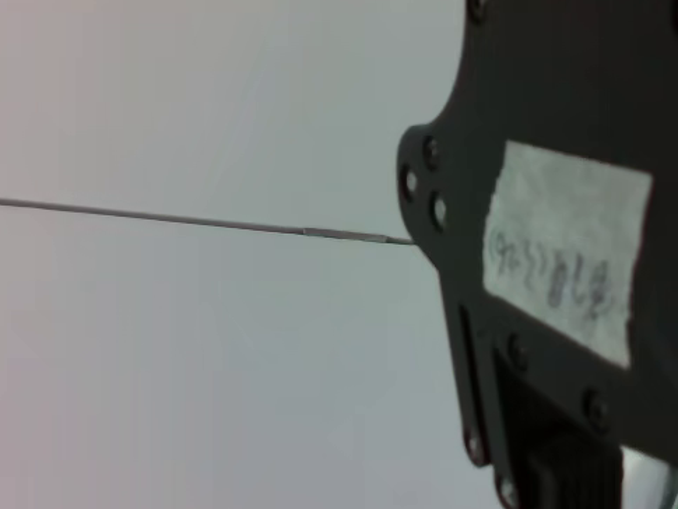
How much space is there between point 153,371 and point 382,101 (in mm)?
181

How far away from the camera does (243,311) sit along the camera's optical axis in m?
0.44

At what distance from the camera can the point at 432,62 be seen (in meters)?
0.44

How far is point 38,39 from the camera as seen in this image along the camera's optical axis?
0.43 m

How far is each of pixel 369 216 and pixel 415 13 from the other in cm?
10.6

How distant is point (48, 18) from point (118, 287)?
0.14 metres

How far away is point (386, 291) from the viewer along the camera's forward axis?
1.458 ft

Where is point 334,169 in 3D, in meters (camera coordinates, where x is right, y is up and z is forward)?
(-0.002, 0.044, 0.443)

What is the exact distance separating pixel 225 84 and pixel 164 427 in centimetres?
17.6

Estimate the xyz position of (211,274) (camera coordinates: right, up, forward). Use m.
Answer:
(-0.065, -0.010, 0.439)

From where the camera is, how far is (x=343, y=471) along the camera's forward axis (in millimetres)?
433

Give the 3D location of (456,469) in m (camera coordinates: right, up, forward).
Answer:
(0.061, -0.112, 0.441)

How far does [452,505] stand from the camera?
0.44 m

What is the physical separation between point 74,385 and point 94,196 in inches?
3.75

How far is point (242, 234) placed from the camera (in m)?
0.44

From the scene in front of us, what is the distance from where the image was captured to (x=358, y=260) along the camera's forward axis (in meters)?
0.44

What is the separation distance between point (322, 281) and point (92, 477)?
148 millimetres

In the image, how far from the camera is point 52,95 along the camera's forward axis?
0.43m
